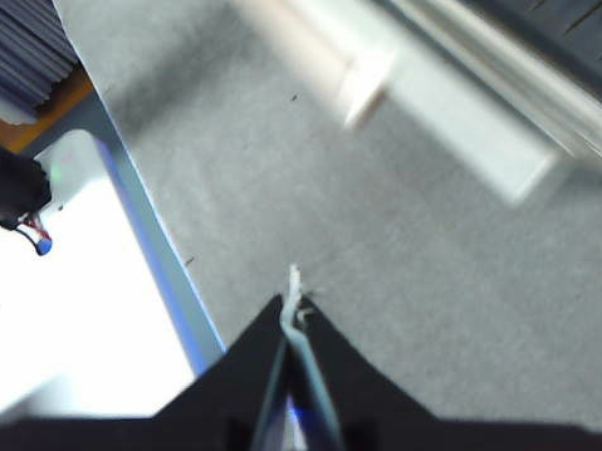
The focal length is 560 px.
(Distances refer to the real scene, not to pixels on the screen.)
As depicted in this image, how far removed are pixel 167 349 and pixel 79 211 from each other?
168 millimetres

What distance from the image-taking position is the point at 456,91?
0.238 m

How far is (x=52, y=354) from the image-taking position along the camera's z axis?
47.3cm

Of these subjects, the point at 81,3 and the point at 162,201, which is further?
the point at 81,3

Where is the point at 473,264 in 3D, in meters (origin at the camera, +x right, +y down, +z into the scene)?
(0.110, 0.025, 0.365)

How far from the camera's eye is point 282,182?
0.443m

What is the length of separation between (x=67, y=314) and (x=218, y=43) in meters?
0.277

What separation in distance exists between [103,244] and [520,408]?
34.8 cm

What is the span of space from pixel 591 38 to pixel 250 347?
1.215 feet

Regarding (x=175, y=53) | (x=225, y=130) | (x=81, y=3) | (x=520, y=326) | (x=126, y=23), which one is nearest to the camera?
(x=520, y=326)

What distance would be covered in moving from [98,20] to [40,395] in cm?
38.9

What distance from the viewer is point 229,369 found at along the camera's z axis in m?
0.093

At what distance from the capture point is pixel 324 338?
0.346 feet

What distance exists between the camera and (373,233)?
15.68 inches

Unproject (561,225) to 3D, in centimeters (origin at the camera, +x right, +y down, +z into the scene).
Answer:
(15.9, 0.0, 35.1)

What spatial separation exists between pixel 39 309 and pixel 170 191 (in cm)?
15.3

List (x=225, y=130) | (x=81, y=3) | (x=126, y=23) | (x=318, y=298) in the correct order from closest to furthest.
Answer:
(x=318, y=298)
(x=225, y=130)
(x=126, y=23)
(x=81, y=3)

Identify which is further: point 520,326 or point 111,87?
point 111,87

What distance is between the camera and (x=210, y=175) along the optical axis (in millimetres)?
474

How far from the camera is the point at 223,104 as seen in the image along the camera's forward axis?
1.624 feet

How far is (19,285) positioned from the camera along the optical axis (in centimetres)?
51.2

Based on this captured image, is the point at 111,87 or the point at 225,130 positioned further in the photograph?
the point at 111,87

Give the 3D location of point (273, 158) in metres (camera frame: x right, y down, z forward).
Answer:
(-0.022, -0.054, 0.454)
